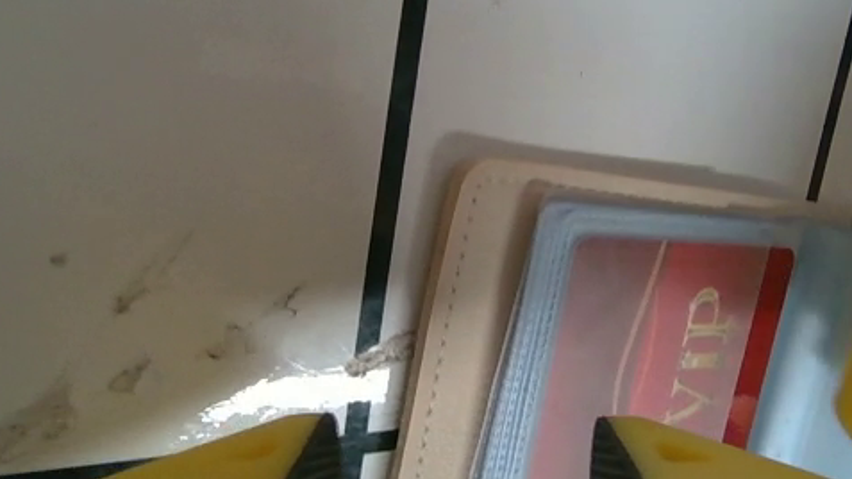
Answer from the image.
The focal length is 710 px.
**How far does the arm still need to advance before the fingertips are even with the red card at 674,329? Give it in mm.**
about 36 mm

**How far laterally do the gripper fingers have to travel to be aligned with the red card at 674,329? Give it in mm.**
right 38 mm

